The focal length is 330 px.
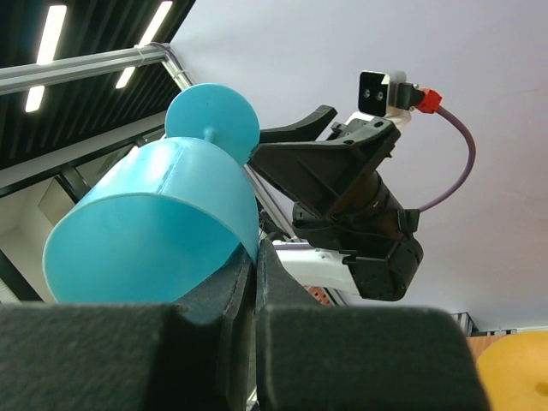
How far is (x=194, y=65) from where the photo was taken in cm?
83.0

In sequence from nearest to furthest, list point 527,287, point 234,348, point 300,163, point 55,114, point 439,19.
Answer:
point 234,348 → point 300,163 → point 439,19 → point 527,287 → point 55,114

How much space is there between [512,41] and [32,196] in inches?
182.24

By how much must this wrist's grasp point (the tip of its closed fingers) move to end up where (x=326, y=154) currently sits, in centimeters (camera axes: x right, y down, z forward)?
(5.0, -5.8, 11.5)

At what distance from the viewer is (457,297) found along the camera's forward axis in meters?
0.74

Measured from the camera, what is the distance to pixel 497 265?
66.1cm

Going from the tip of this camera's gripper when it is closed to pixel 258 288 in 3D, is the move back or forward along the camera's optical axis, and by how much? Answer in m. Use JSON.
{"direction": "back", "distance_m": 0.060}

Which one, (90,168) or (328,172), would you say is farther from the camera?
(90,168)

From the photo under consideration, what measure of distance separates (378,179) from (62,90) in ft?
11.09

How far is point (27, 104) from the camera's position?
2665 millimetres

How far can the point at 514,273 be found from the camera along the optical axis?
651 millimetres

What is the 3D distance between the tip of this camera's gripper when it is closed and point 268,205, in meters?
0.74

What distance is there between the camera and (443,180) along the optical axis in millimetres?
639

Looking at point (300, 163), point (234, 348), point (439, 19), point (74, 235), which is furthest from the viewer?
point (439, 19)

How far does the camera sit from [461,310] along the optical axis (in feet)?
2.48

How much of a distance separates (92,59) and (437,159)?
72.1cm

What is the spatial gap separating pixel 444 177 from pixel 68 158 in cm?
418.2

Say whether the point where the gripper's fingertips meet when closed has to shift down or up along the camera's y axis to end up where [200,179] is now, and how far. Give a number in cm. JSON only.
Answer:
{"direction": "up", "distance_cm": 2.8}

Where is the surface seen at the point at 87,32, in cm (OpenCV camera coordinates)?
(-133.6, -124.6, 239.6)

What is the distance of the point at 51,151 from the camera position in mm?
3741

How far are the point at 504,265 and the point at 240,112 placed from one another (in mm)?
658

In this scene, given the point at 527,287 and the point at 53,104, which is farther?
the point at 53,104

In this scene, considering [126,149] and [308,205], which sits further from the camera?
[126,149]

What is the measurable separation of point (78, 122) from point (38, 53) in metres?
1.46

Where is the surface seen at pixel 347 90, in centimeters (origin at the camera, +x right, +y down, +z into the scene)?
(15.0, -22.3, 65.6)

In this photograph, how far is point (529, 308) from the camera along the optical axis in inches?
26.30

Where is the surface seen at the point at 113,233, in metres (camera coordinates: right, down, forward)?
(-0.070, 0.013, 0.148)
